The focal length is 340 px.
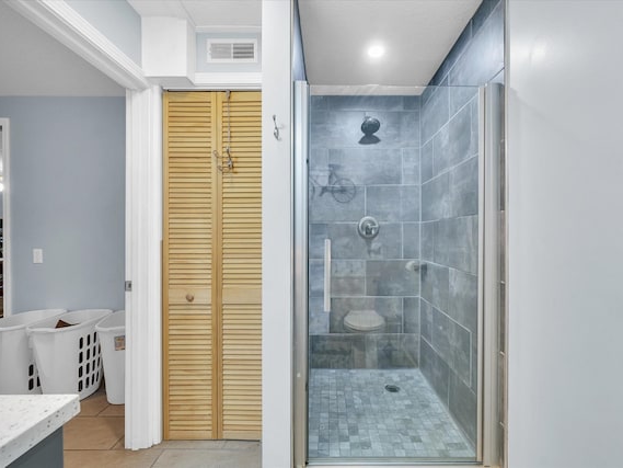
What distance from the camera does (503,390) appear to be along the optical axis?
1544 mm

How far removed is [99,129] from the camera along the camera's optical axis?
2765 mm

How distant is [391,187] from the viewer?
1667 millimetres

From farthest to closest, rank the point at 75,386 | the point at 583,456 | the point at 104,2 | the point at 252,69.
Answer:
the point at 75,386 > the point at 252,69 > the point at 104,2 > the point at 583,456

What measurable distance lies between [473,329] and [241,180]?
1485mm

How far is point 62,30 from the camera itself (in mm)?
1400

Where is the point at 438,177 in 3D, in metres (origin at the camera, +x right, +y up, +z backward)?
(0.61, 0.28, -1.68)

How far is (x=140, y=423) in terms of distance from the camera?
6.50 ft

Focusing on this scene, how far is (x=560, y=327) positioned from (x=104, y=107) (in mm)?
3254

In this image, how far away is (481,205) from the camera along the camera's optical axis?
1596 millimetres

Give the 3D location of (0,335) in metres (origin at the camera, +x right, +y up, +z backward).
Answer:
(-2.11, -0.69, -2.32)

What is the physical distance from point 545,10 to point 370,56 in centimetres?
120

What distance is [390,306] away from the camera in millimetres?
1703

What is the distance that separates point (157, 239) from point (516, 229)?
73.6 inches

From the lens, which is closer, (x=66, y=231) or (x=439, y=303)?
(x=439, y=303)

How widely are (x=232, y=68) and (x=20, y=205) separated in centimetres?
214

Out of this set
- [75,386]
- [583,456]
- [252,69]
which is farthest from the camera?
[75,386]

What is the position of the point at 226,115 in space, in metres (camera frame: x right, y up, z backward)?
(-0.52, 0.71, -2.08)

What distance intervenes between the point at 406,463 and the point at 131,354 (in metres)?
1.58

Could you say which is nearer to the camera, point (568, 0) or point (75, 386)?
point (568, 0)

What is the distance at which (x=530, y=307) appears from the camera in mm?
1348

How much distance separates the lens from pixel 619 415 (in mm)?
951
